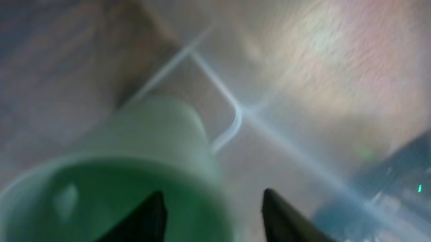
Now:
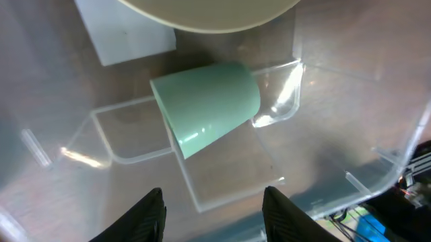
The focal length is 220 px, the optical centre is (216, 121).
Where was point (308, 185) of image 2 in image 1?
[309, 212]
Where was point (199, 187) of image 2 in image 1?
out of view
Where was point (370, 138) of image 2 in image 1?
[383, 121]
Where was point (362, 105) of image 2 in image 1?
[340, 90]
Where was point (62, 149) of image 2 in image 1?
out of view
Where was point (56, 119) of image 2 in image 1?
out of view
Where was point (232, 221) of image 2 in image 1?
out of view
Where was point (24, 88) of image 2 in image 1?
out of view
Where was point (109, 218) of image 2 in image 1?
out of view
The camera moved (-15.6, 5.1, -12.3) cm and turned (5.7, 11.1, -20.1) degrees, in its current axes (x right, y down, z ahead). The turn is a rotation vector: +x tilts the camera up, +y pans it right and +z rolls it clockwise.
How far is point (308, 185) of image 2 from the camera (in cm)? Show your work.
Match in image 1: (309, 212)
Lens distortion: small
Without the rotation = (309, 212) rotated by (-5.7, -11.1, 20.1) degrees = (226, 253)
Disparity in x = 226 - 308 = -82 px
Pixels from centre = 226 - 216 = 10 px
Depth = (focal length * move right - pixels from centre * move ahead) / disparity = (220 * (-15.6) - 10 * (-12.3)) / (-82) = (-3432 - (-123)) / (-82) = -3309 / (-82) = 40.4 cm
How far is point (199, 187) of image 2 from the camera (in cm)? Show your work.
Match in image 1: out of view, so can't triangulate
Depth: about 31.8 cm
